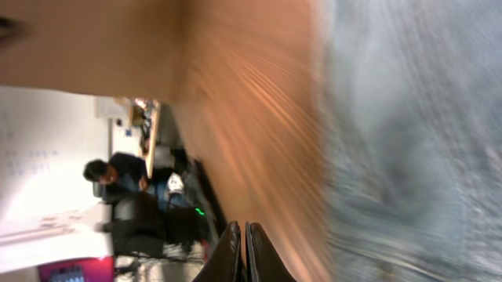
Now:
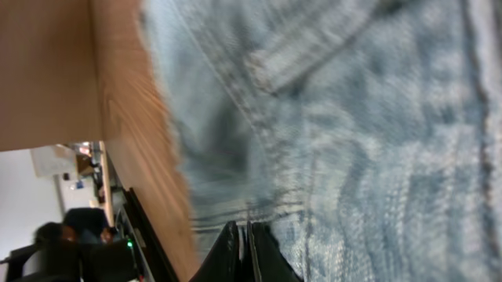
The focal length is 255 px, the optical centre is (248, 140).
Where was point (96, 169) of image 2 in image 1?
[147, 122]
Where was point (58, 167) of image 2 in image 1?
[114, 112]
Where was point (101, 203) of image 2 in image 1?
[144, 153]
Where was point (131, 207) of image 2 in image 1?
[201, 178]
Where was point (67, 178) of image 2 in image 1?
[119, 123]
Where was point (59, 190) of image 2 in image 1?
[110, 132]
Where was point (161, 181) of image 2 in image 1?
[245, 165]
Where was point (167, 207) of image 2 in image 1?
[246, 190]
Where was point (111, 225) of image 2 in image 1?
[149, 176]
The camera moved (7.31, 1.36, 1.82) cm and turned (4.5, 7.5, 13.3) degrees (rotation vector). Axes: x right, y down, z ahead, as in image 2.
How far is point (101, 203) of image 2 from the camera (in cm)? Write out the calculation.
Same point in image 1: (144, 153)
Lens distortion: small
With the camera's turn undone = (144, 153) rotated by (-4.5, -7.5, -13.3) degrees = (110, 204)
Shift in x = 110 - 101 = 9 px, too small to triangulate
Depth ≈ 196.7 cm
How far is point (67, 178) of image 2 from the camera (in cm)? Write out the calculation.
Same point in image 1: (119, 123)
Lens distortion: small
With the camera's turn undone = (119, 123) rotated by (-4.5, -7.5, -13.3) degrees = (76, 179)
Shift in x = 76 - 67 = 9 px, too small to triangulate
Depth ≈ 211.2 cm
